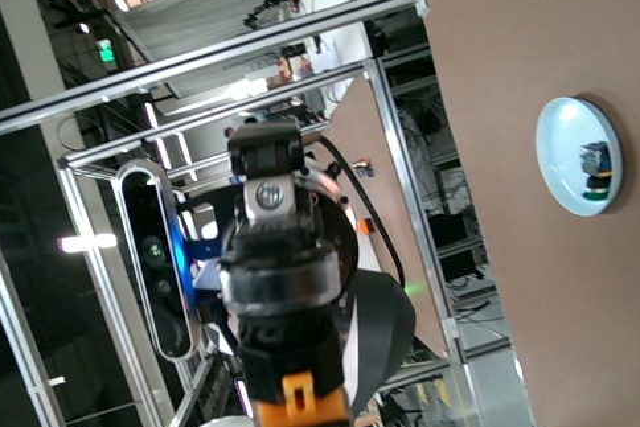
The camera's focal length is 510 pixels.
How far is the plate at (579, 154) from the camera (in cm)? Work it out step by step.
Real size ≈ 17.6 cm
Opposite edges: (579, 99), (579, 214)
Size in pixels = 214 - 99 = 115 px
Depth = focal length * real size / size in pixels = 510 * 17.6 / 115 = 78.1 cm
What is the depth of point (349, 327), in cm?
41.9
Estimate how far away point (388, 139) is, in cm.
184.9
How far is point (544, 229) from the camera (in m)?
0.95
